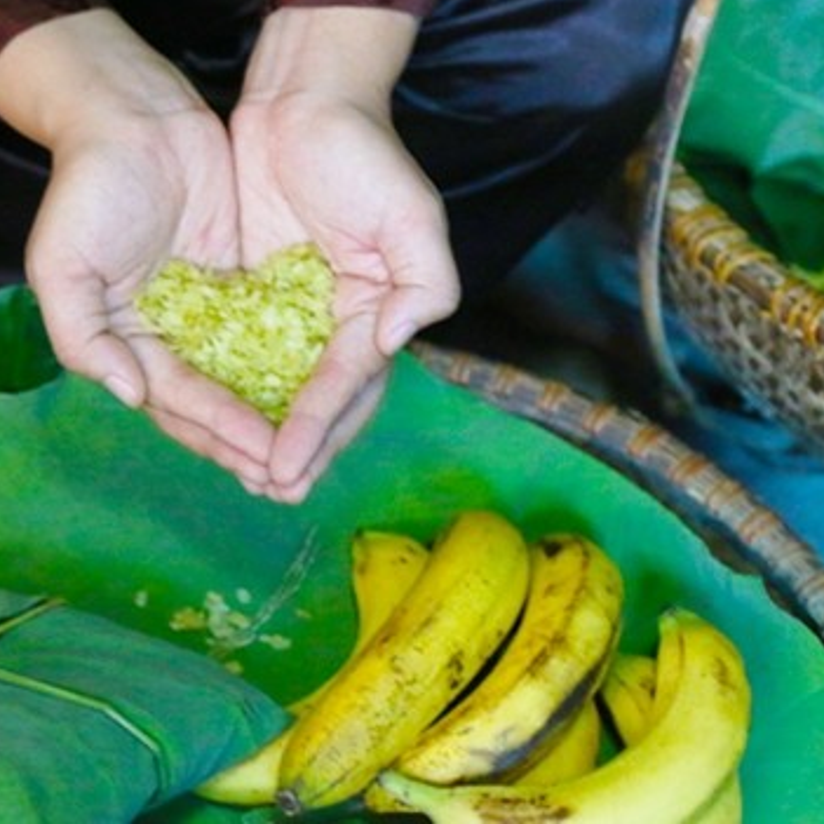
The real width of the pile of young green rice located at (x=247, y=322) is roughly 0.08 m.
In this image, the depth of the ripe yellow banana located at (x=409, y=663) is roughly 1.24 m.
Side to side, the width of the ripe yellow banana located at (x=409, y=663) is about 0.04 m.
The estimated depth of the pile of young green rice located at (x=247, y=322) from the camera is 1.33 m.
